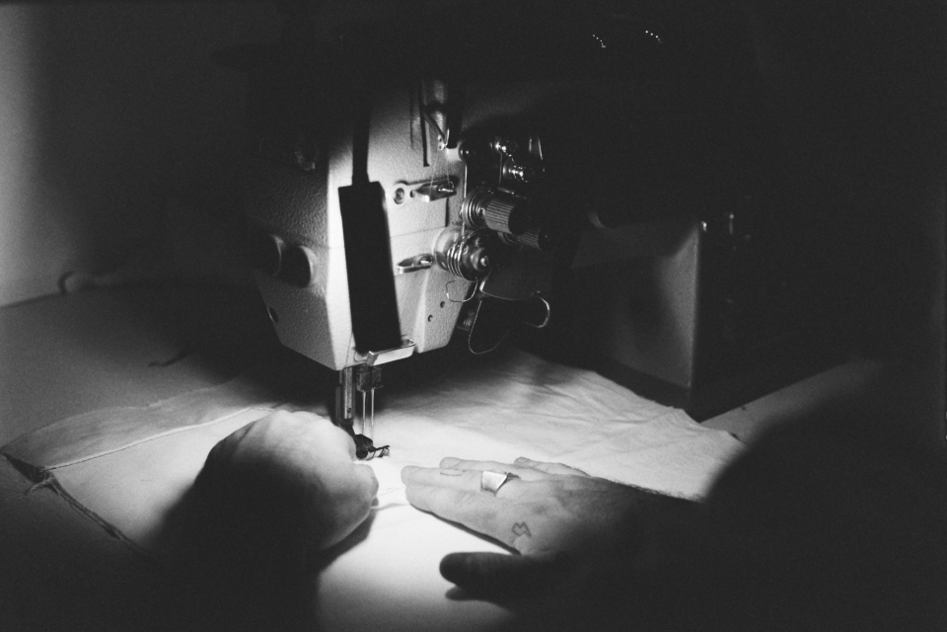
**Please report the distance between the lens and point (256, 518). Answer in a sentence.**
The depth of point (256, 518) is 820 mm.

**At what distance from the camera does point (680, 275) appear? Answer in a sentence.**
From the viewpoint of this photo, point (680, 275) is 1073 mm away.

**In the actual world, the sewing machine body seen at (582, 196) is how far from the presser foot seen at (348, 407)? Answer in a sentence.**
The 3D distance between the sewing machine body seen at (582, 196) and the presser foot seen at (348, 407) comes to 203 mm.

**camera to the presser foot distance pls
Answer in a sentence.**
The presser foot lies at roughly 922 mm from the camera.

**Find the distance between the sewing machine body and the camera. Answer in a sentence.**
The distance between the lens and the sewing machine body is 945 mm.

